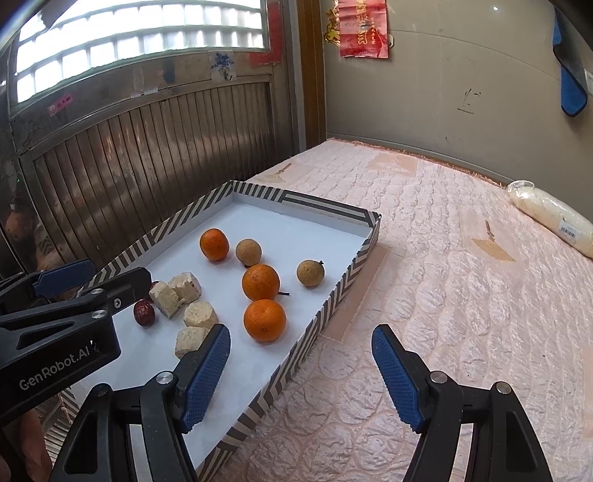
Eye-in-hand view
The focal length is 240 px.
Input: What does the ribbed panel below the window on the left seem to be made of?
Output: It seems to be made of metal.
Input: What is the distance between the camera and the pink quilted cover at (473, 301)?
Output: 18.8 cm.
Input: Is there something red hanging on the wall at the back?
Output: Yes, there is.
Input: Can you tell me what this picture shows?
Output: A robot gripper with blue pads reaches over a pink quilted surface beside a shallow striped-edge tray holding orange fruits, brown round items and pale chunks.
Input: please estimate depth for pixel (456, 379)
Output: 13.2 cm.
